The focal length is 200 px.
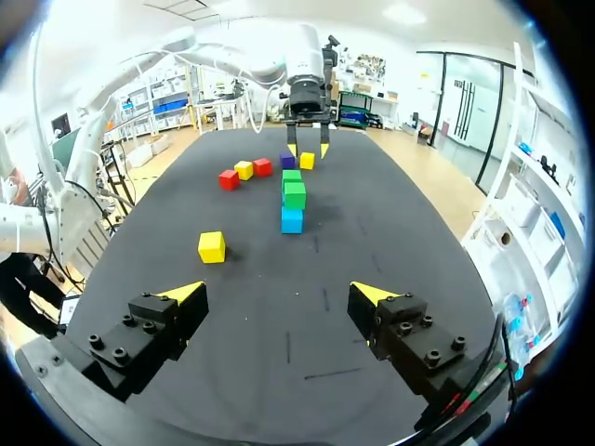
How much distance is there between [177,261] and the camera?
251 mm

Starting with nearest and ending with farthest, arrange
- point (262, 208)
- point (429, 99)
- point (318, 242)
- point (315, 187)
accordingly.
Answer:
point (318, 242) < point (262, 208) < point (315, 187) < point (429, 99)

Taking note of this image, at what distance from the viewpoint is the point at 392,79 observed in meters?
3.263

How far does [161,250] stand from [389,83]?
519.0cm

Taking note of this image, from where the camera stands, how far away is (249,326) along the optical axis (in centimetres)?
18.8

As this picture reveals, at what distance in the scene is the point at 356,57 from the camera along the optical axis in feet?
9.989

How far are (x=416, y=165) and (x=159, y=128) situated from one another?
214.49 inches

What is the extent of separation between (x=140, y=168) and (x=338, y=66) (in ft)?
14.134

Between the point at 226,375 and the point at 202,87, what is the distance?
15.265ft

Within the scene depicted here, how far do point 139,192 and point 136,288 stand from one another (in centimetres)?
220.7

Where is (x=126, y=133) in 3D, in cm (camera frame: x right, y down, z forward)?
(-386.6, -204.5, 334.3)

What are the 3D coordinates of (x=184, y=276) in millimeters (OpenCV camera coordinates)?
(-134, 81, 232)

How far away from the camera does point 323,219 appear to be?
1.057 ft

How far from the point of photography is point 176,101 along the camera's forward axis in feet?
11.326

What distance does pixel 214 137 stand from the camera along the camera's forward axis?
0.672m

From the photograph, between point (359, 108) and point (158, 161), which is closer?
point (158, 161)

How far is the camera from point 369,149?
1.948 feet

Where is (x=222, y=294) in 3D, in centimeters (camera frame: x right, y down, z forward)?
(-7.5, 9.4, 21.7)

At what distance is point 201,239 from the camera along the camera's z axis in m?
0.245

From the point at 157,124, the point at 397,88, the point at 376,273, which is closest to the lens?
the point at 376,273

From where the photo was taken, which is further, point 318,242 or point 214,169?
point 214,169

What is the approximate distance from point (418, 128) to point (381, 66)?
1.748 m

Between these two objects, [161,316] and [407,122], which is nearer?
[161,316]
